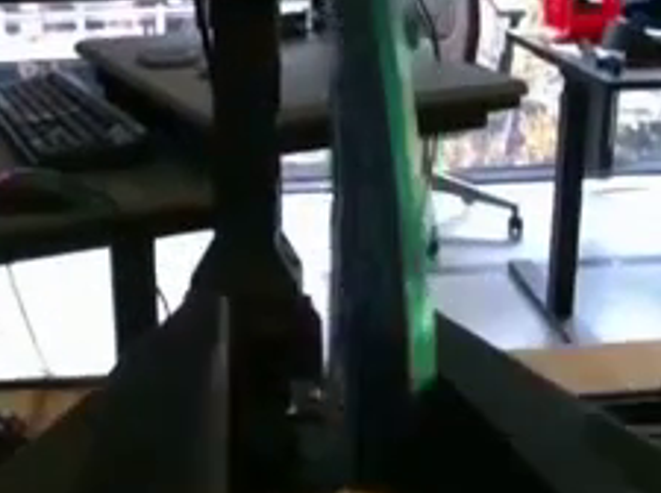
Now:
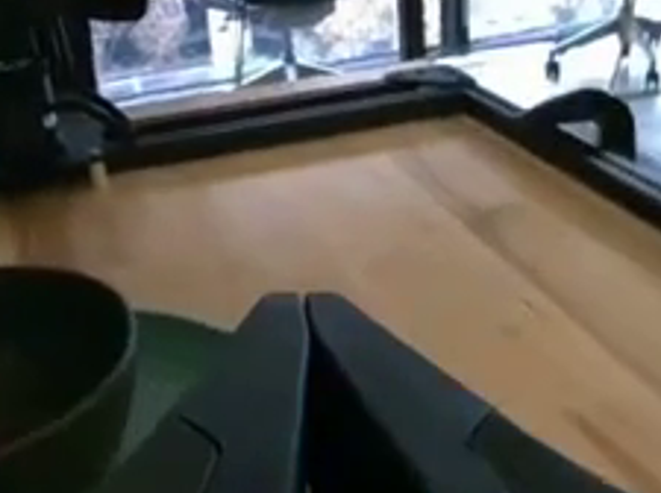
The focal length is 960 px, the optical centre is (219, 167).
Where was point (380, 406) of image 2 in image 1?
on the gripper
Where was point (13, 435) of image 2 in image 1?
out of view
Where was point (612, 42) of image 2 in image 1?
out of view
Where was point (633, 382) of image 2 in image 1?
out of view
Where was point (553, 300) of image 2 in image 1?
out of view
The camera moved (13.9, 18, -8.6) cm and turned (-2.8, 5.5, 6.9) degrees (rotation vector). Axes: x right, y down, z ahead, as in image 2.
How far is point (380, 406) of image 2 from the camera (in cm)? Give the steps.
In image 1: it moves with the camera, so can't triangulate
Estimated depth ≈ 7.6 cm
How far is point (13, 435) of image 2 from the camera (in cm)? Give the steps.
In image 1: out of view, so can't triangulate
Estimated depth ≈ 39.4 cm
